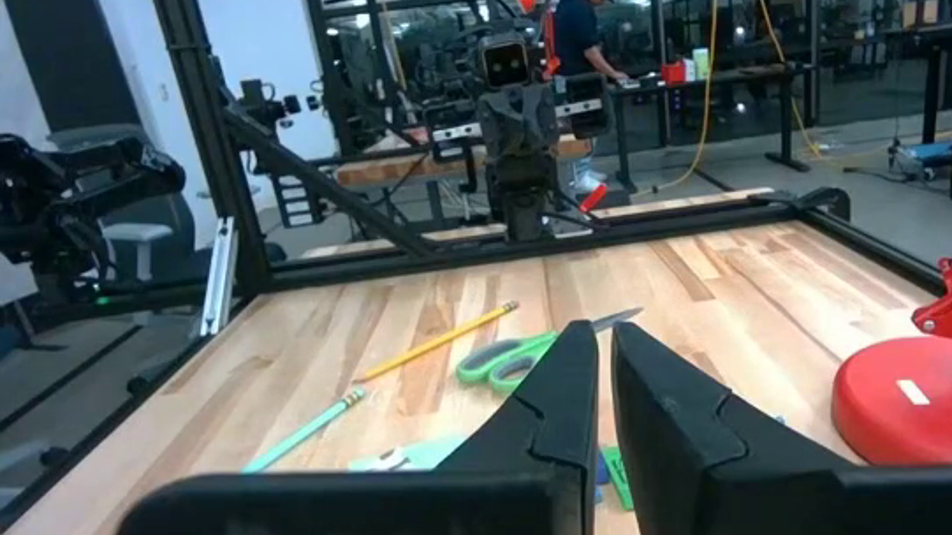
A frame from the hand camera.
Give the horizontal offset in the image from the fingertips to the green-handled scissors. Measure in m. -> Maybe 0.059 m to the left.
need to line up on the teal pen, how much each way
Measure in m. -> Approximately 0.209 m to the left and 0.228 m down.
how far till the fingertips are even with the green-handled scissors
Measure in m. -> 0.320 m in the pointing direction.
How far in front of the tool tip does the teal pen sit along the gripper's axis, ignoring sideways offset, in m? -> 0.246 m more.
